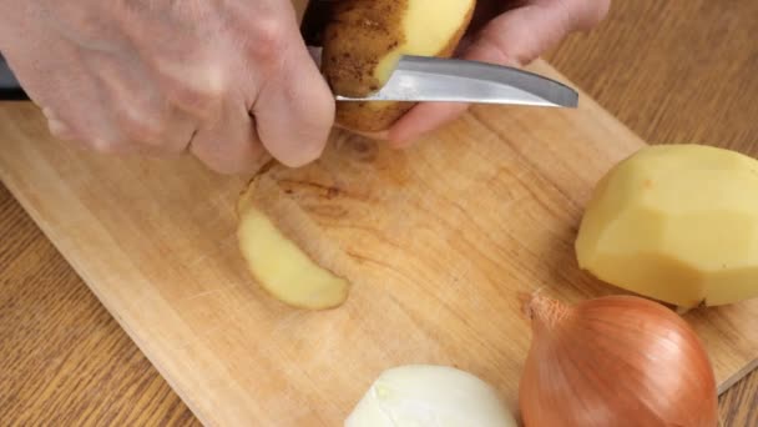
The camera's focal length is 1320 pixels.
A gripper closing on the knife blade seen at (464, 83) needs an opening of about 1.6 centimetres.
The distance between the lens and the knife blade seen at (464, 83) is 53.1 centimetres.
